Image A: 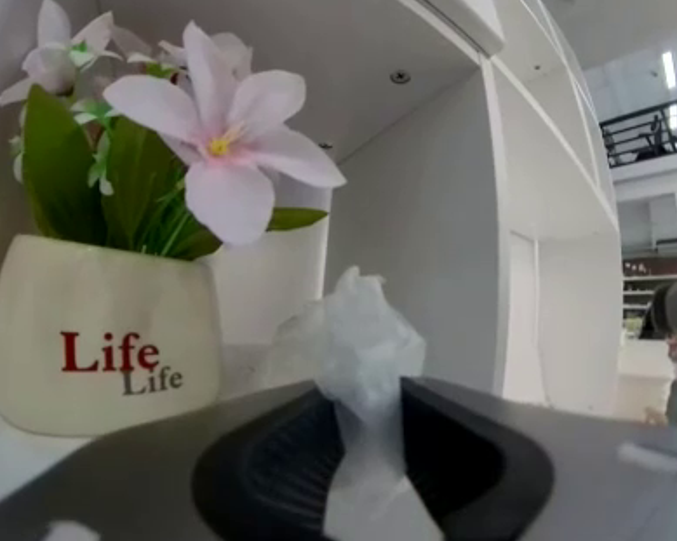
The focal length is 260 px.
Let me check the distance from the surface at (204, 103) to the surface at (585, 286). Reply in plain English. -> Roughly 0.860 meters in a straight line.
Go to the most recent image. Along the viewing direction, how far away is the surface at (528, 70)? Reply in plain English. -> Looks like 0.395 meters.
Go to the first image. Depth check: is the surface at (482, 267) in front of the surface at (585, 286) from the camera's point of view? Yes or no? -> Yes
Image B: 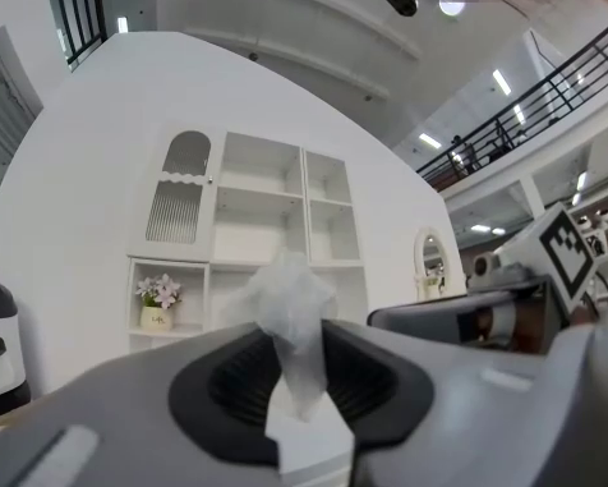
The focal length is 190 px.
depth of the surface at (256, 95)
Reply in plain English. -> 1.254 meters from the camera.
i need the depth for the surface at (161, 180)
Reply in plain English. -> The depth is 0.620 meters.
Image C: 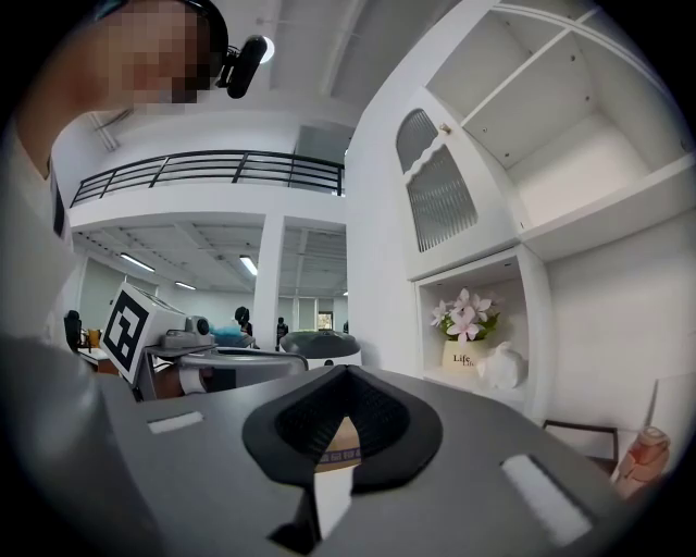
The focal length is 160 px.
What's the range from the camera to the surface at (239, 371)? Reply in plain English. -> Somewhere near 0.102 meters.
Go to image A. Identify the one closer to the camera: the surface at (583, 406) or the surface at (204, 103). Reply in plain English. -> The surface at (204, 103), it seems.
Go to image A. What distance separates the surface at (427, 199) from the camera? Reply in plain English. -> It's roughly 0.177 meters from the lens.
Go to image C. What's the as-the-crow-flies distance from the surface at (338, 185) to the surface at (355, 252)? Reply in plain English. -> Best guess: 1.359 meters.
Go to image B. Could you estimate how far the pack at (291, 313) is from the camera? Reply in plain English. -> About 0.106 meters from the camera.
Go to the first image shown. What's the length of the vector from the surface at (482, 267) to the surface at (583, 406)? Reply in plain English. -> I get 0.793 meters.
